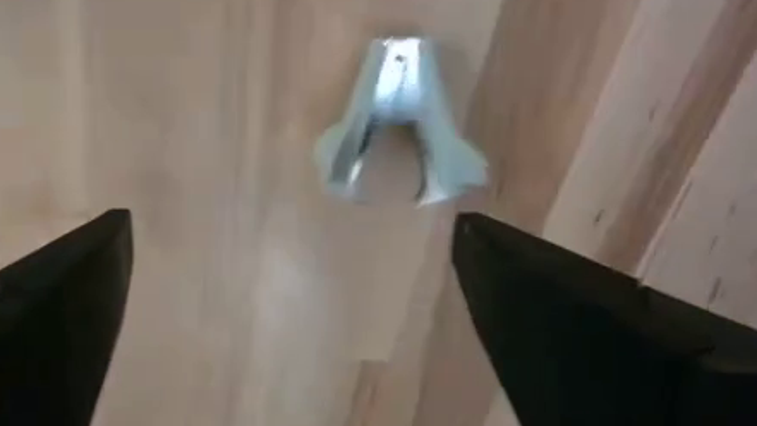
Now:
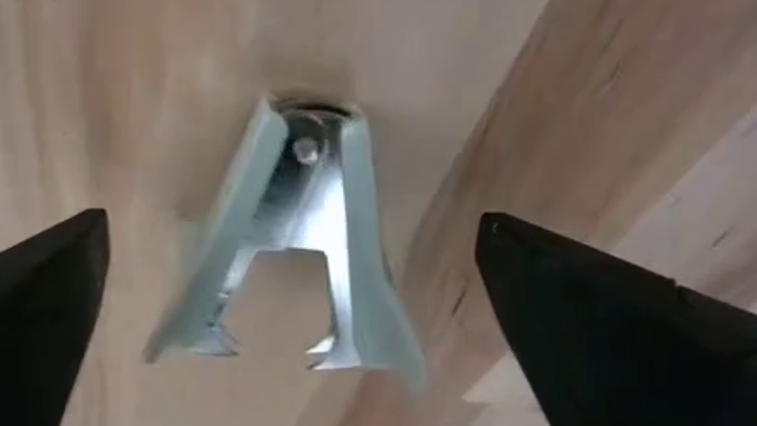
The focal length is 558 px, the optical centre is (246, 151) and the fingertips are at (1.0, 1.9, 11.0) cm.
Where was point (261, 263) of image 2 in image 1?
[378, 138]
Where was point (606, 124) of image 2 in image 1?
[559, 38]
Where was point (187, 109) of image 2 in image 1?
[328, 55]
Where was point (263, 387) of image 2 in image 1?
[374, 287]
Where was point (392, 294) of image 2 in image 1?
[462, 142]
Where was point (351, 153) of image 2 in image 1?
[424, 57]
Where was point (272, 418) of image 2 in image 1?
[377, 330]
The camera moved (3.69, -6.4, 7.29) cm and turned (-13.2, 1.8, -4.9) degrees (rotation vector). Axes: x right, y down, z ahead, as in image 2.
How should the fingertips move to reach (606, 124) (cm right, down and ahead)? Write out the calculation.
In image 1: (559, 38)
Lens distortion: small
Without the rotation = (559, 38) rotated by (13.2, -1.8, 4.9) degrees = (572, -72)
Shift in y = -72 - 124 = -196 px
Pixels from centre = -72 - 151 = -223 px
Depth = (focal length * move down - pixels from centre * move ahead) / shift = (558 * (-6.4) - (-223) * 7.29) / (-196) = (-3571.2 - (-1625.67)) / (-196) = -1945.53 / (-196) = 9.9 cm
Right of the camera = (x - centre x) * depth / focal length = (606 - 246) * 9.9 / 558 = 6.4 cm
Down from the camera = (y - centre y) * depth / focal length = (124 - 151) * 9.9 / 558 = -0.5 cm
Offset = (right, down, depth) - fingertips = (6.4, -0.5, 9.9) - (1.0, 1.9, 11.0) = (5.4, -2.4, -1.1) cm
Between the fingers? no
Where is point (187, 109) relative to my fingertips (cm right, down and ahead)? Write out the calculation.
In image 1: (328, 55)
Lens distortion: small
Without the rotation = (328, 55) rotated by (13.2, -1.8, 4.9) degrees = (329, -77)
Shift in y = -77 - 109 = -186 px
Pixels from centre = -77 - 151 = -228 px
Depth = (focal length * move down - pixels from centre * move ahead) / shift = (558 * (-6.4) - (-228) * 7.29) / (-186) = (-3571.2 - (-1662.12)) / (-186) = -1909.08 / (-186) = 10.3 cm
Right of the camera = (x - centre x) * depth / focal length = (187 - 246) * 10.3 / 558 = -1.1 cm
Down from the camera = (y - centre y) * depth / focal length = (109 - 151) * 10.3 / 558 = -0.8 cm
Offset = (right, down, depth) - fingertips = (-1.1, -0.8, 10.3) - (1.0, 1.9, 11.0) = (-2.1, -2.7, -0.7) cm
Between the fingers? no
